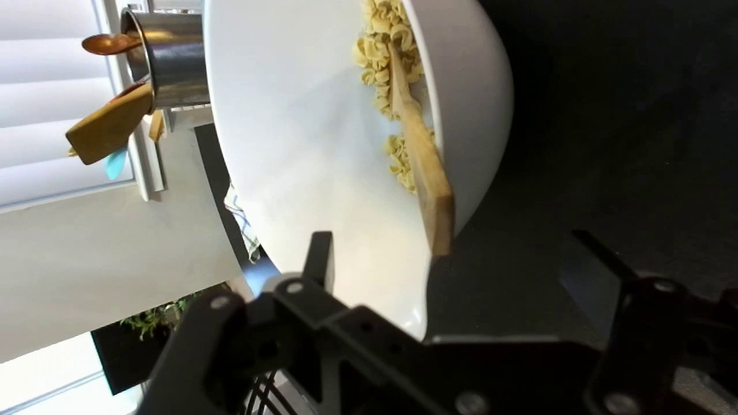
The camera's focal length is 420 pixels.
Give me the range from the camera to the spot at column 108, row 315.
Roughly 1.081 meters.
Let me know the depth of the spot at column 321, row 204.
Roughly 0.406 meters.
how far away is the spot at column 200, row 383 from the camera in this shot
Roughly 0.082 meters.
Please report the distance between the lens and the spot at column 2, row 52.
Roughly 0.778 meters.
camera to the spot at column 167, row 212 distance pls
Roughly 1.085 meters.
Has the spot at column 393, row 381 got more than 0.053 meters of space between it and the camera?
Yes.
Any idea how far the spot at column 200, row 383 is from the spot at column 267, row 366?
Roughly 0.035 meters.
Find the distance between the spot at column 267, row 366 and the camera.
Roughly 0.116 meters.
